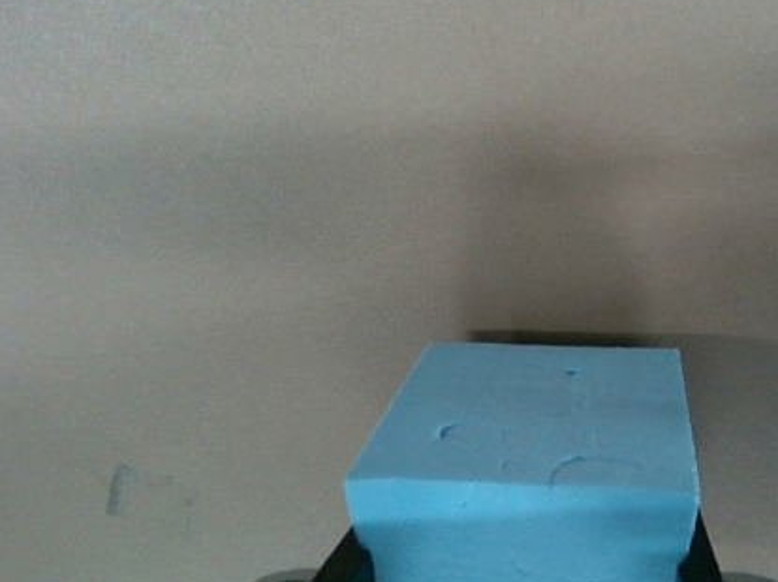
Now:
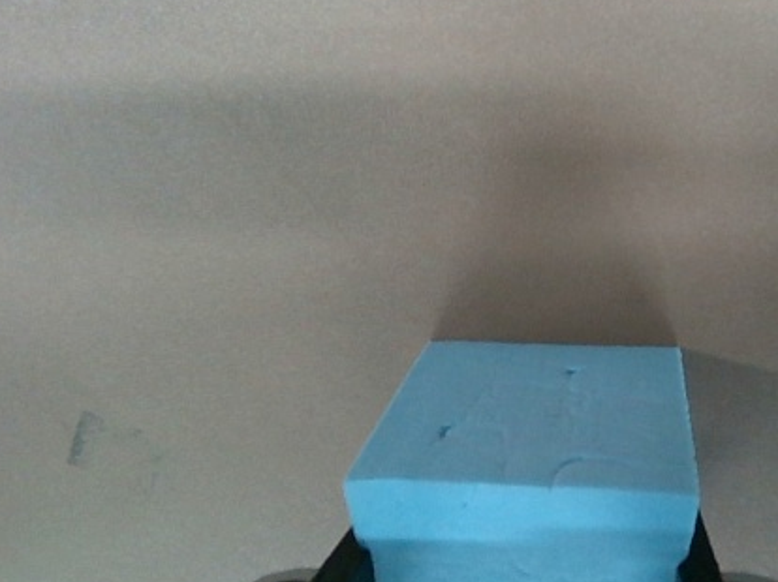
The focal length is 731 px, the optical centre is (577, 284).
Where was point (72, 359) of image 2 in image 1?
[103, 417]
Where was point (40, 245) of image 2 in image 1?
[66, 314]
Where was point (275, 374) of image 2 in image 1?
[292, 412]
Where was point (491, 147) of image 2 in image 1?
[471, 186]
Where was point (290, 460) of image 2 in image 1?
[314, 491]
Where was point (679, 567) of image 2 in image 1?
on the gripper
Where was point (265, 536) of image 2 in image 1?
[297, 563]
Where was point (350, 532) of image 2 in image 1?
on the gripper
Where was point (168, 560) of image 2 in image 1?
out of view
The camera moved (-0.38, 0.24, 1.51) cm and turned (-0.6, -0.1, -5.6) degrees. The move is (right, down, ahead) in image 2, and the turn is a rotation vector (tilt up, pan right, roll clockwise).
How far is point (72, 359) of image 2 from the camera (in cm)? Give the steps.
Same point in image 1: (103, 417)
Lens distortion: small
Without the rotation = (103, 417) rotated by (0.6, 0.1, 5.6) degrees = (95, 362)
Shift in x = 95 - 72 = 23 px
Pixels from centre = 95 - 577 = -482 px
Depth = (focal length * move right - pixels from centre * move ahead) / shift = (731 * (-0.38) - (-482) * 1.51) / 23 = (-277.78 - (-727.82)) / 23 = 450.04 / 23 = 19.6 cm
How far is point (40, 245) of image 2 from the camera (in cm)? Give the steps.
Same point in image 1: (66, 314)
Lens distortion: small
Without the rotation = (66, 314) rotated by (0.6, 0.1, 5.6) degrees = (68, 256)
Shift in x = 68 - 40 = 28 px
Pixels from centre = 68 - 577 = -509 px
Depth = (focal length * move right - pixels from centre * move ahead) / shift = (731 * (-0.38) - (-509) * 1.51) / 28 = (-277.78 - (-768.59)) / 28 = 490.81 / 28 = 17.5 cm
